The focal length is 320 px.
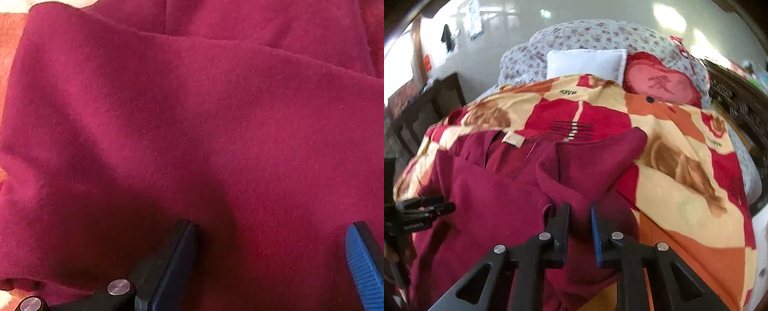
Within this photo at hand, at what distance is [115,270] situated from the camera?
11.2 cm

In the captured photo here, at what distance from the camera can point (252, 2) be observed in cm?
14.7

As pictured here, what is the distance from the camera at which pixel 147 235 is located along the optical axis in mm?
117

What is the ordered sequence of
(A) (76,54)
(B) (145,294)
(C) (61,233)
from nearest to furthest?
(B) (145,294), (C) (61,233), (A) (76,54)

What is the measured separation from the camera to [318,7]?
14.6cm

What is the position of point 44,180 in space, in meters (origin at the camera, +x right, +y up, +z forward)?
(-0.058, -0.010, 0.114)

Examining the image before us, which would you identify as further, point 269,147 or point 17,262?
point 269,147

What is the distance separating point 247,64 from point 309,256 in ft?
0.282

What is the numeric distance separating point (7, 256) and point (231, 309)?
0.088 m

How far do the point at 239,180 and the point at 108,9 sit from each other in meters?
0.117

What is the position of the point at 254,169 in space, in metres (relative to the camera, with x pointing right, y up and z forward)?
(0.024, -0.005, 0.123)

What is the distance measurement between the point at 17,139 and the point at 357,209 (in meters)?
0.148

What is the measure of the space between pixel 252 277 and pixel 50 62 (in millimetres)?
125

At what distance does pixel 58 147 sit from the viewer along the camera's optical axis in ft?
0.400

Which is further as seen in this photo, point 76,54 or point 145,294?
point 76,54

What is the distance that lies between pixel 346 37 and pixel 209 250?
127mm

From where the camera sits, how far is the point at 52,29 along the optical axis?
0.131m

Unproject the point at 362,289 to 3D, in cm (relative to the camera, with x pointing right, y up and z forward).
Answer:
(5.5, -4.6, 8.7)

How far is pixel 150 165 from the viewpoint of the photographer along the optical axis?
0.122 metres

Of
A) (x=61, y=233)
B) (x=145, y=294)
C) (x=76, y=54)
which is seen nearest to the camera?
(x=145, y=294)

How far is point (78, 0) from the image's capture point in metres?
0.169

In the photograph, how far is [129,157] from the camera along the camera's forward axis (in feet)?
0.402

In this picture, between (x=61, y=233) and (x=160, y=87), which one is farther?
(x=160, y=87)
